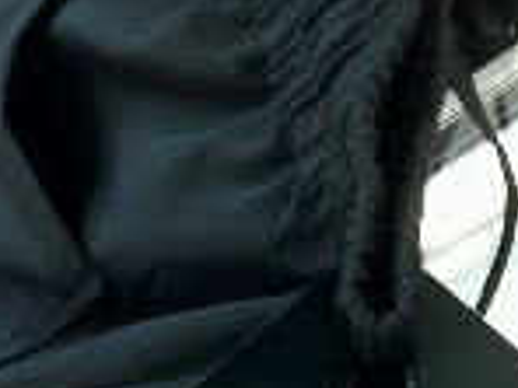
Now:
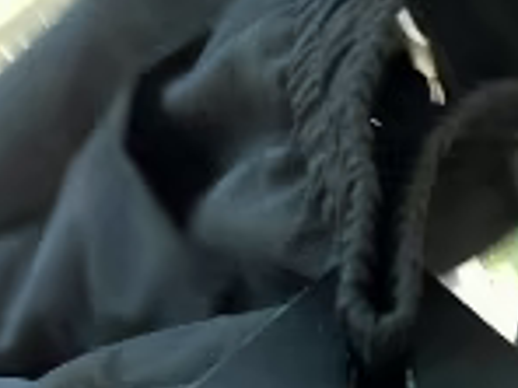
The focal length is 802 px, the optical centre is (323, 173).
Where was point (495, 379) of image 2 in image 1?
on the gripper
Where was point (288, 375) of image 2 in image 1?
on the gripper
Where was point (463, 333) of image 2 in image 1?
on the gripper
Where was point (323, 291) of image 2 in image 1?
on the gripper
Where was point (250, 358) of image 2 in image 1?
on the gripper
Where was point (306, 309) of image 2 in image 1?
on the gripper
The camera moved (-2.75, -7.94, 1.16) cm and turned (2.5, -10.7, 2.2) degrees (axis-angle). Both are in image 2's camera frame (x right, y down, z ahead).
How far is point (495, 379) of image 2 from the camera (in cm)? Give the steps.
Same point in image 1: it moves with the camera, so can't triangulate
Depth ≈ 11.5 cm
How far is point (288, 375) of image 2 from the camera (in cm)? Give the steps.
Same point in image 1: it moves with the camera, so can't triangulate
Depth ≈ 11.4 cm
